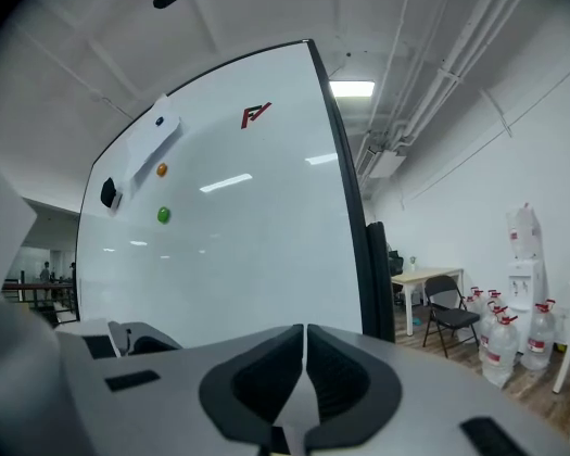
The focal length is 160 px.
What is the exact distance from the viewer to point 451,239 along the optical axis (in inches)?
68.98

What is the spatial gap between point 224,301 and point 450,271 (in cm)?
277.5

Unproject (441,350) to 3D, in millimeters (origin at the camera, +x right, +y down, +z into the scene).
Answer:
(1624, 1270, 980)

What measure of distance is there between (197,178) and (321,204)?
23.7 cm

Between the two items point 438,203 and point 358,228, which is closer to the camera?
point 358,228

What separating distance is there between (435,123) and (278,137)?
3179 millimetres

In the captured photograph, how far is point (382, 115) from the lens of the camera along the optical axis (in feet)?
7.280

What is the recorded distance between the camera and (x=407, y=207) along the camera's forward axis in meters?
2.912

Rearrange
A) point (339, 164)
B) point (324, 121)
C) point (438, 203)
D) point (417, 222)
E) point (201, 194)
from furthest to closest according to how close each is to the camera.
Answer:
1. point (417, 222)
2. point (438, 203)
3. point (201, 194)
4. point (324, 121)
5. point (339, 164)

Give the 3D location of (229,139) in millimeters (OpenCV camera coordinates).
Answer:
(-107, -169, 294)

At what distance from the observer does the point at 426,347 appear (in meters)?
1.134

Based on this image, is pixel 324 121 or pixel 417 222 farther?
pixel 417 222

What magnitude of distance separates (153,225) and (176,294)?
158mm

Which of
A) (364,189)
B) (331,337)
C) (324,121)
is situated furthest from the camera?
(364,189)

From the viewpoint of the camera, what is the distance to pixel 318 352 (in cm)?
7.9

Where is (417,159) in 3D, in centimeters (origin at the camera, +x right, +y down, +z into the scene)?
(242.6, -136.7, 240.8)

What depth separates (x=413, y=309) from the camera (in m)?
2.254

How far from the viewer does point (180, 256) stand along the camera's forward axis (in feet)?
0.877

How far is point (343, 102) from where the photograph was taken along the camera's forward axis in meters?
2.103

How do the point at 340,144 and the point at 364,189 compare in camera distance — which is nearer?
the point at 340,144

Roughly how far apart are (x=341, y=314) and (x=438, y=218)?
3066 mm

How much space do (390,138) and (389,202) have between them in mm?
1823

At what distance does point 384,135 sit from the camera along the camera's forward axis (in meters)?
2.498
